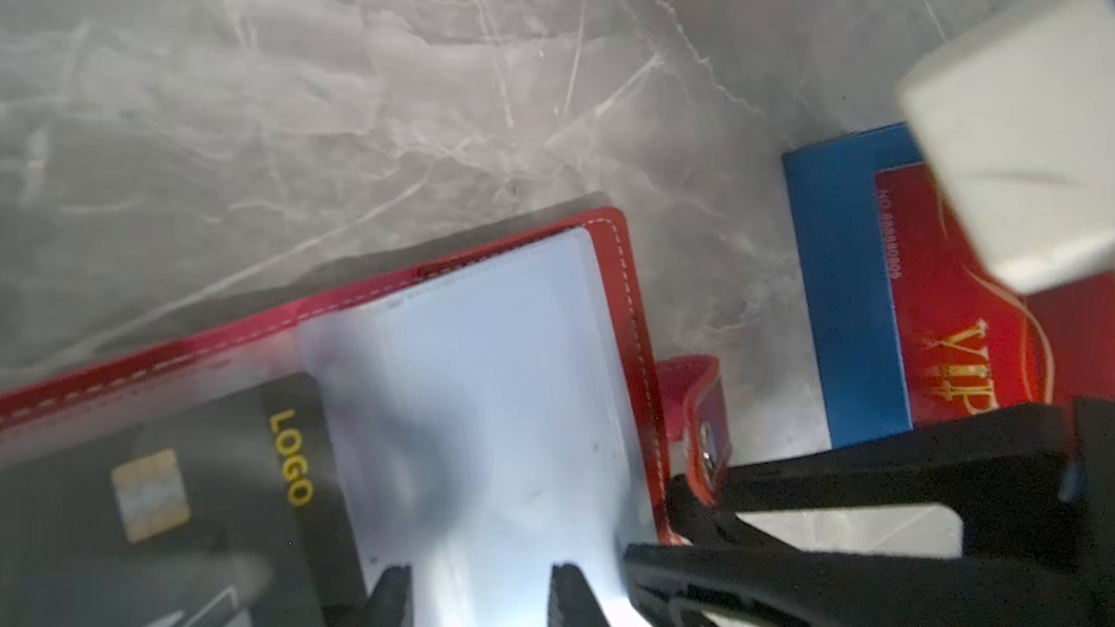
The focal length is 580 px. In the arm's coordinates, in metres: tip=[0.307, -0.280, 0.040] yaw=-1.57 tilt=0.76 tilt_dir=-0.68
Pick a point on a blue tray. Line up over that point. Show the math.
Blue tray: at (844, 282)
Where the gripper would land: (425, 557)
Error right in the picture ≈ 0.141 m
Error up in the picture ≈ 0.054 m
Picture right, in the arm's axes = (cos(yaw), sin(yaw)) = (cos(-1.57), sin(-1.57)) = (0.001, -1.000)
Picture up, in the arm's axes = (-sin(yaw), cos(yaw)) = (1.000, 0.001)
Move = error right × picture right + error up × picture up = 0.141 × (0.001, -1.000) + 0.054 × (1.000, 0.001) = (0.054, -0.141) m
Target = tip + move = (0.307, -0.280) + (0.054, -0.141) = (0.361, -0.421) m
Distance to move = √(0.054² + (-0.141)²) = 0.151 m
Already lined up (within 0.02 m)? 0.151 ≥ 0.02, so no
